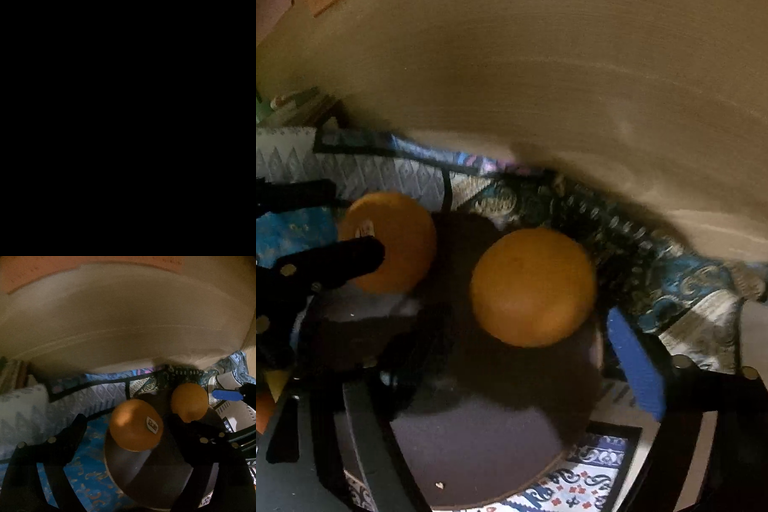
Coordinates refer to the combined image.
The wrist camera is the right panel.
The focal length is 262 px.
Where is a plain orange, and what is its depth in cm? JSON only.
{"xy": [531, 287], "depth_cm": 11.1}
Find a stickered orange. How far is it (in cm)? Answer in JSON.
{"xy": [391, 233], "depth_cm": 13.6}
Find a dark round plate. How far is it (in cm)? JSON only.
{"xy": [480, 440], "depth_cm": 10.0}
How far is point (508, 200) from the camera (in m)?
0.181
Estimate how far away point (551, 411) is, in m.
0.106
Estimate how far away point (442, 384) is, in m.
0.126
